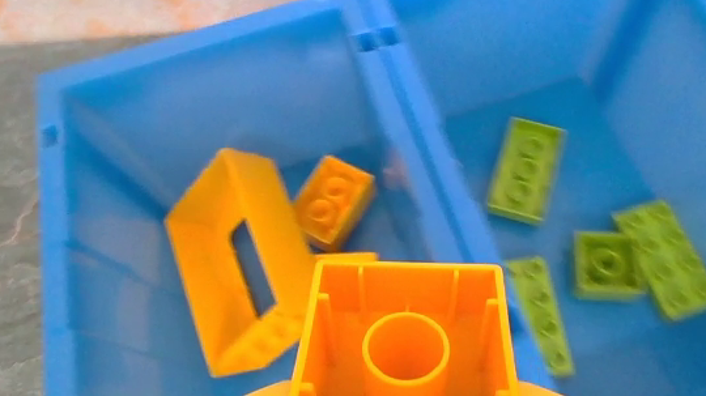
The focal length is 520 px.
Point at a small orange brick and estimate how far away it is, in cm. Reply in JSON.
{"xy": [334, 198], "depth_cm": 29.2}
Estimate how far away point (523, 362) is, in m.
0.17
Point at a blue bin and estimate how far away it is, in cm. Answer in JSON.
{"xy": [49, 299], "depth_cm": 18.7}
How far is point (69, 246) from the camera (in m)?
0.20
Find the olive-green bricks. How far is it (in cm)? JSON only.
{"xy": [526, 169], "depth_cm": 30.7}
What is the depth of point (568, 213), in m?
0.30
